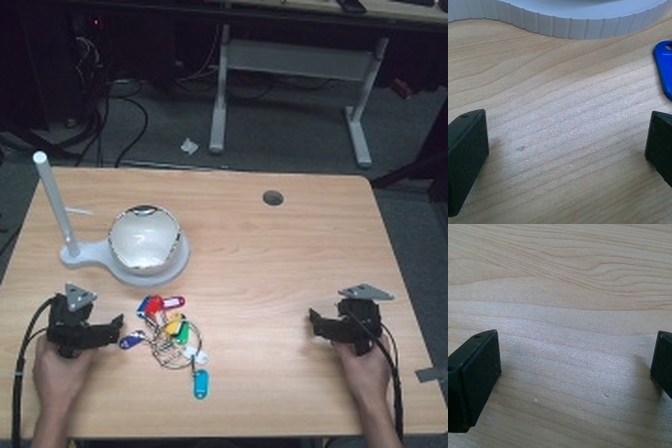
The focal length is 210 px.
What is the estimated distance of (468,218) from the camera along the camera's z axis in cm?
8.7

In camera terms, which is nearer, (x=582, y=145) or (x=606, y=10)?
(x=582, y=145)

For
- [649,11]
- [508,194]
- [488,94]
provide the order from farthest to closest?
1. [649,11]
2. [488,94]
3. [508,194]

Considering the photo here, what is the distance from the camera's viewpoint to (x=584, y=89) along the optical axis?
12.1 centimetres

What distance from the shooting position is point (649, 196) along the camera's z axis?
0.317 ft

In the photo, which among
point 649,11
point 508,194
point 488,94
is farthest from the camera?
point 649,11

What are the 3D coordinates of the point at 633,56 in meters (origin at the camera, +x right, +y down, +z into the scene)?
(0.045, -0.034, 0.135)

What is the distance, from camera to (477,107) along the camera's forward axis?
0.11 metres

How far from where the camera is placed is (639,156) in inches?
4.12

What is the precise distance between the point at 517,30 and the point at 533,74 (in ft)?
0.13

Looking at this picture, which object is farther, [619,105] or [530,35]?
[530,35]

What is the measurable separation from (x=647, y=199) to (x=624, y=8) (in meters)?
0.11

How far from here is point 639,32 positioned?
0.15 m

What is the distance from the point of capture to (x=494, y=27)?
0.14 metres

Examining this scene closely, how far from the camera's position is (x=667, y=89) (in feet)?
0.40

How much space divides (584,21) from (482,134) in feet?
0.30

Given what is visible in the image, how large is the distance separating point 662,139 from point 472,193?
81 mm

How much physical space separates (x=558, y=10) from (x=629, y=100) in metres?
0.07

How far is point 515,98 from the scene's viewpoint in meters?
0.12

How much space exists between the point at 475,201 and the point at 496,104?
0.05m

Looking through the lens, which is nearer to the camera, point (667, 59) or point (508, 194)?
point (508, 194)

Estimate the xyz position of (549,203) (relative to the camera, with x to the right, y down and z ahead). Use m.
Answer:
(-0.005, 0.040, 0.092)

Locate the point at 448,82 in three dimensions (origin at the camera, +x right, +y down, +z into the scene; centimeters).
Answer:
(-6.4, -1.7, 11.8)
